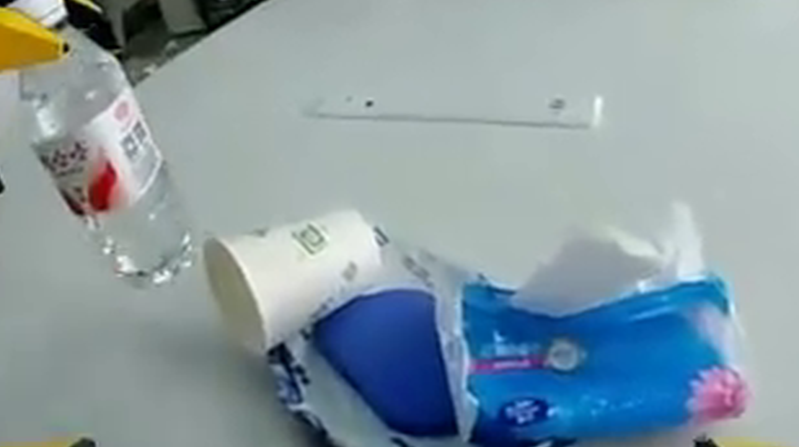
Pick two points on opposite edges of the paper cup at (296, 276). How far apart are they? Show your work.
Actual size ≈ 5.6 cm
Opposite edges: (285, 225), (307, 326)
Size in the image = √((307 − 285)² + (326 − 225)²) = 103 px
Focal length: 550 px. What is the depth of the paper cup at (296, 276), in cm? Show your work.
Distance from the camera = focal length × actual size ÷ size in the image = 550 × 5.6 ÷ 103 = 29.9 cm
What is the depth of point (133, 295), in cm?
40.8
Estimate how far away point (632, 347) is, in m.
0.22
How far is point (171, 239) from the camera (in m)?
0.27
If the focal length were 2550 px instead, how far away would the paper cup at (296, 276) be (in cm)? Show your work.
Distance from the camera = focal length × actual size ÷ size in the image = 2550 × 5.6 ÷ 103 = 138.6 cm
